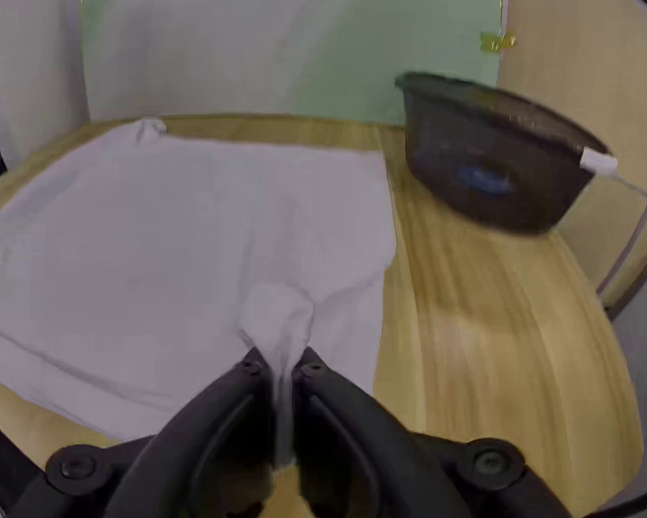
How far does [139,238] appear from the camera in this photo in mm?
260

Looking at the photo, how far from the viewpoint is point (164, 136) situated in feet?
1.595

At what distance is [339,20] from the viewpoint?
46.6 centimetres

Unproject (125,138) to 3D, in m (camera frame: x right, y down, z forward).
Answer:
(-0.398, -0.237, 0.440)

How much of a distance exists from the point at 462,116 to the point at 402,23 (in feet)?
1.318

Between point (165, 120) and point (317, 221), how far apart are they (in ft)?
1.847

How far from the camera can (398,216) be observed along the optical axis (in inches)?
13.54

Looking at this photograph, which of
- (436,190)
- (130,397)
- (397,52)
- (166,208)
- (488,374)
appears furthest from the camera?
(397,52)

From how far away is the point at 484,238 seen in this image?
328mm

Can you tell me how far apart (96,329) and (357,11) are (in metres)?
0.704

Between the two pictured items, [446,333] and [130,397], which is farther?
[446,333]

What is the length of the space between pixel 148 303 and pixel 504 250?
390 millimetres

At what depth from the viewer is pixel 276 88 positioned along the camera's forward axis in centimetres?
56.9

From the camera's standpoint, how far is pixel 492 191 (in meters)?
0.307

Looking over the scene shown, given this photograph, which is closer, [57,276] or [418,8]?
[57,276]

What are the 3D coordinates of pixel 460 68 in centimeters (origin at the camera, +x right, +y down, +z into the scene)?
(33.5, -42.0, 51.1)

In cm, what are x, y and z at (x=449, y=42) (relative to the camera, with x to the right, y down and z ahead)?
(30.5, -46.8, 47.7)

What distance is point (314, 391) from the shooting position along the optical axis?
78 mm

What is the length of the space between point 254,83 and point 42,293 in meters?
0.601

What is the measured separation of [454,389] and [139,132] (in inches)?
25.98

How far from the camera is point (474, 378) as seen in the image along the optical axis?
19.7cm

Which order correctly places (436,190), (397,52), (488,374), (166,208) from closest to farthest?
(488,374) < (166,208) < (436,190) < (397,52)

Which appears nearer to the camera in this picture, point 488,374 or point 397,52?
point 488,374
